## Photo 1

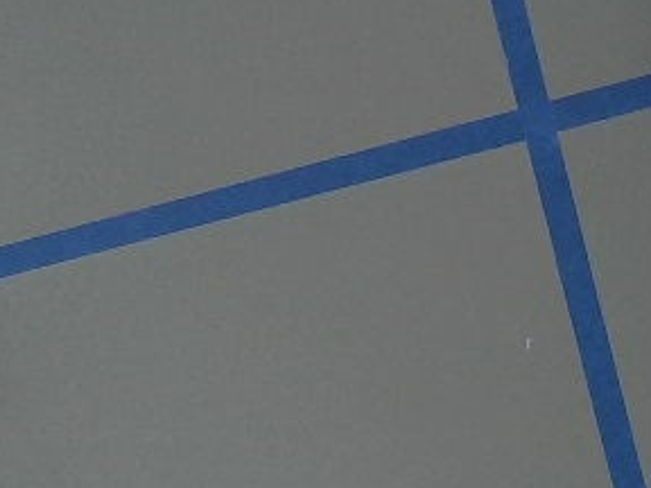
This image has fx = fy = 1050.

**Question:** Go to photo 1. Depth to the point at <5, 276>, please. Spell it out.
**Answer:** Thirty-five centimetres

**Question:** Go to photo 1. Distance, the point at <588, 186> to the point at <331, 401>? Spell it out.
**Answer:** Eleven centimetres

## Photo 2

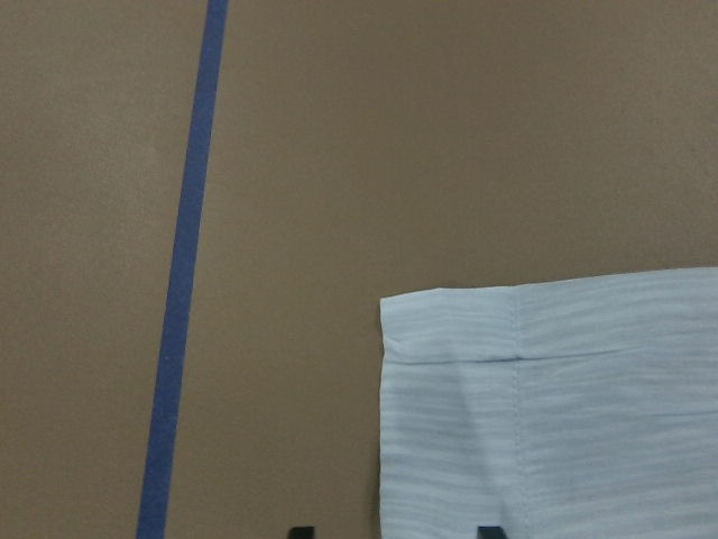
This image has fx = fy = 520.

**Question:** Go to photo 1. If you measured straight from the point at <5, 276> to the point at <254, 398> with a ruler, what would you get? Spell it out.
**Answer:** Nine centimetres

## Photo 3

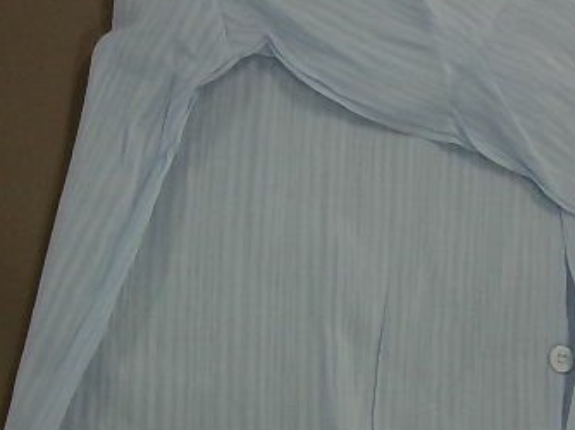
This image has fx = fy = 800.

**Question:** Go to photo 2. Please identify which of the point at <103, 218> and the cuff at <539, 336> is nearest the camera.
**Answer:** The cuff at <539, 336>

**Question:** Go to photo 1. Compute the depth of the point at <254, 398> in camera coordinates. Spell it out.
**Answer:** Thirty-four centimetres

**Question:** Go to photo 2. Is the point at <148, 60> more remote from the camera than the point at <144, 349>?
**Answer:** Yes

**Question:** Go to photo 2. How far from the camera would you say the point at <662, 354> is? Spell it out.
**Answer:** Eighteen centimetres

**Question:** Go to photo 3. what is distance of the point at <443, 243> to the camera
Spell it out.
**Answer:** Thirty-six centimetres

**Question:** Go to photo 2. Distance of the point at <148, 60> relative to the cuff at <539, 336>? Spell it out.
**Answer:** Twenty-one centimetres

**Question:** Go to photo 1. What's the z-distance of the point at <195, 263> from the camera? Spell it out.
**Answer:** Thirty-four centimetres

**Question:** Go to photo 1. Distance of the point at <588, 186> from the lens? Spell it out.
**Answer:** Thirty-three centimetres

